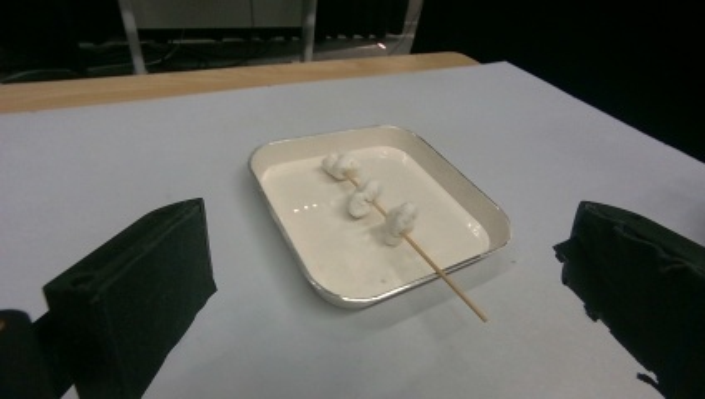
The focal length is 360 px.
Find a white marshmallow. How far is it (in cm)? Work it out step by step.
Position in the image: (403, 215)
Endpoints: (386, 223), (412, 225)
Apparent size = √((412 - 386)² + (225 - 223)²) = 26 px
True size ≈ 1.7 cm
Distance from the camera = focal length · true size / apparent size = 360 · 1.7 / 26 = 23.5 cm
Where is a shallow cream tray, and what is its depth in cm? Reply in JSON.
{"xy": [358, 270], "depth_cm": 21.9}
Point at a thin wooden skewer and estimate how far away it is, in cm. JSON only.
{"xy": [351, 178], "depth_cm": 27.3}
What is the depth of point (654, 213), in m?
0.32
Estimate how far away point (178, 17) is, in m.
1.48
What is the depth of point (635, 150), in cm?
40.6
